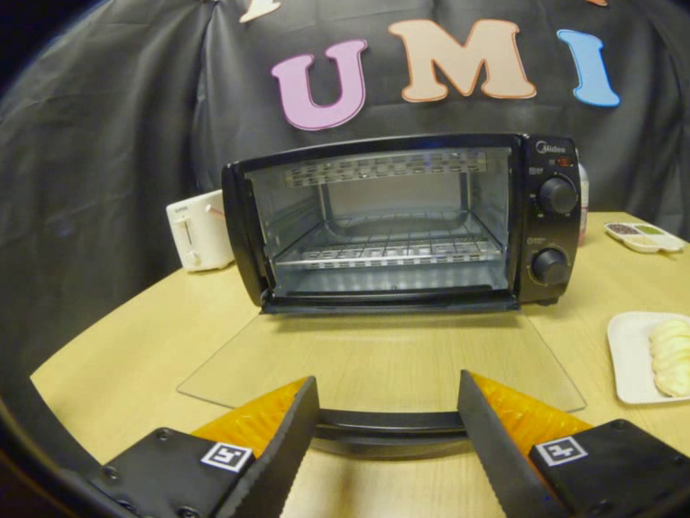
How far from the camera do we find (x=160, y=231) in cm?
81.1

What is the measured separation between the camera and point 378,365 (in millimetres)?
237

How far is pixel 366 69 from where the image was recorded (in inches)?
23.95

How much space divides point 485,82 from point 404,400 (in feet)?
2.50

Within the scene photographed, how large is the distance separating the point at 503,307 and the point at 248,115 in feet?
2.89

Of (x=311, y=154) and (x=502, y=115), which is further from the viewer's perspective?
(x=502, y=115)

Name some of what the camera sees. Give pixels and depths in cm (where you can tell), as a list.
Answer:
- black toaster oven [405, 219]: 46.1 cm
- pale pastry [676, 356]
- small divided dish [643, 237]: 34.3 cm
- wire rack [387, 250]
- white plate [635, 363]: 14.3 cm
- white toaster [199, 229]: 51.9 cm

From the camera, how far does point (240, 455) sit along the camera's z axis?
0.07 metres

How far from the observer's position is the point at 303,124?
2.387ft

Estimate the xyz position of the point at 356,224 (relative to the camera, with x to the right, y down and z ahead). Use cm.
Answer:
(1.8, -6.4, 47.1)

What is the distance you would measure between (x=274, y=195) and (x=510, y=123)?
0.61m

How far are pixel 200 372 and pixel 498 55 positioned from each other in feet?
2.98

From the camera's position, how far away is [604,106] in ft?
1.44

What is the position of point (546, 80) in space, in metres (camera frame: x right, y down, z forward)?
(0.473, -0.531, 0.476)

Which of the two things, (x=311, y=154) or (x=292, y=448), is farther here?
(x=311, y=154)

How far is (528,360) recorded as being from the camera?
202 mm

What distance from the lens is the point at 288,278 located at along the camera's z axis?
12.80 inches

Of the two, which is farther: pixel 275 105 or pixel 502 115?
pixel 275 105
